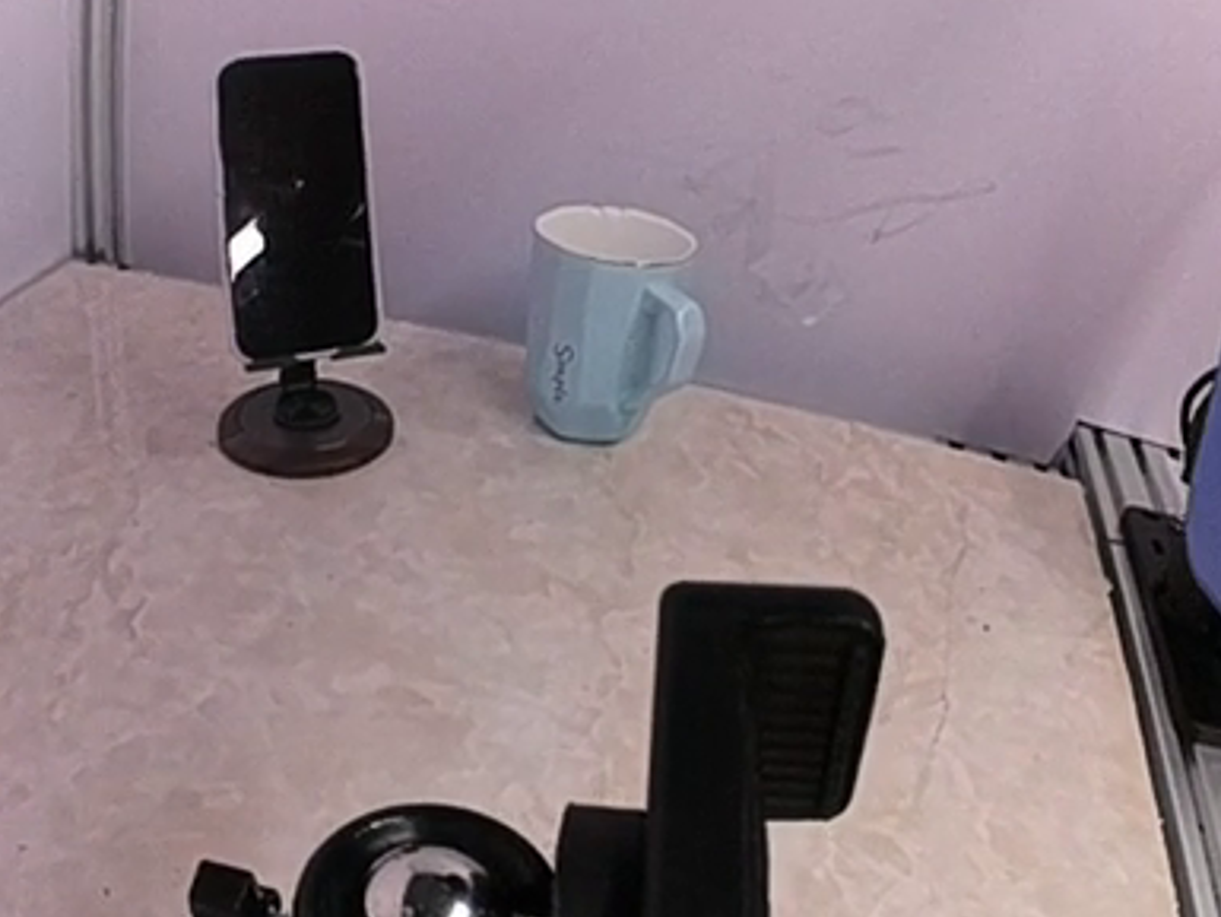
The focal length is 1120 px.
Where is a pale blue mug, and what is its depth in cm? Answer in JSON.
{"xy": [613, 331], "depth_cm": 54.1}
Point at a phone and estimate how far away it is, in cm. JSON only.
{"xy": [290, 109], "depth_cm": 45.6}
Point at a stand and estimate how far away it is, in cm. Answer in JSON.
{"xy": [302, 426], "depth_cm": 53.6}
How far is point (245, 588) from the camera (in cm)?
44.7
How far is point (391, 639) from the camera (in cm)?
44.3
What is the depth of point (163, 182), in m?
0.708
